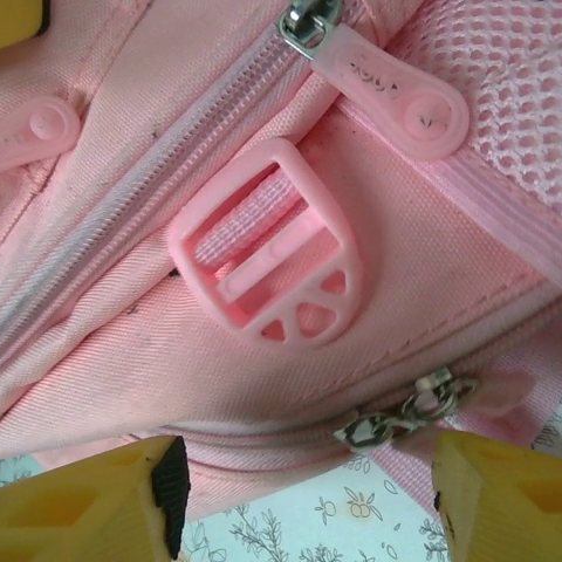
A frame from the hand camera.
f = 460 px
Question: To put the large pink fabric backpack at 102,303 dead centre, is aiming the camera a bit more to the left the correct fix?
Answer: yes

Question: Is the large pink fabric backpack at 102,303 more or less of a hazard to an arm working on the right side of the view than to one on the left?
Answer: less

